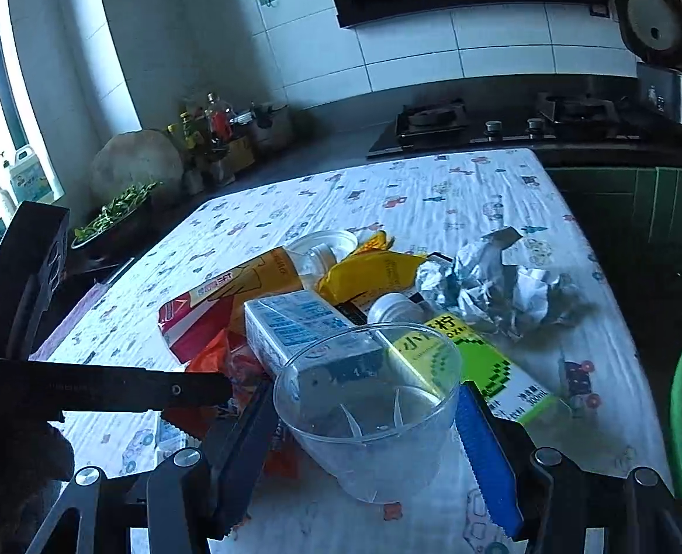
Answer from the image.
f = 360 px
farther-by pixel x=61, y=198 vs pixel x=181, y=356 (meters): 0.647
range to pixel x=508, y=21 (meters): 0.861
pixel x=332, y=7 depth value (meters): 0.994
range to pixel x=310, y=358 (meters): 0.138
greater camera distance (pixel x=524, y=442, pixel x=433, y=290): pixel x=433, y=290
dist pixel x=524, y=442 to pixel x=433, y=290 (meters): 0.181
